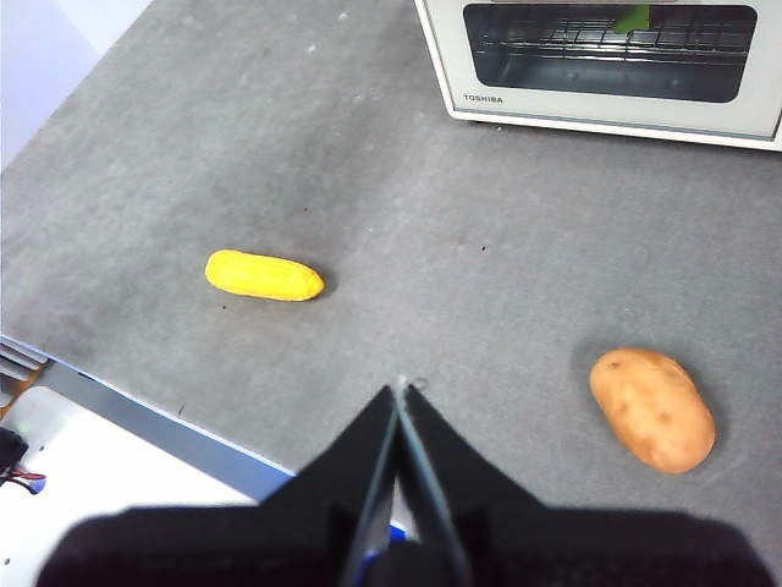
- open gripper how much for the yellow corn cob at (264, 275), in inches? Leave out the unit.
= 1.7
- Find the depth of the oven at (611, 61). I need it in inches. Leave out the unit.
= 20.2
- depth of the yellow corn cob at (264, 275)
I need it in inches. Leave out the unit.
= 21.2
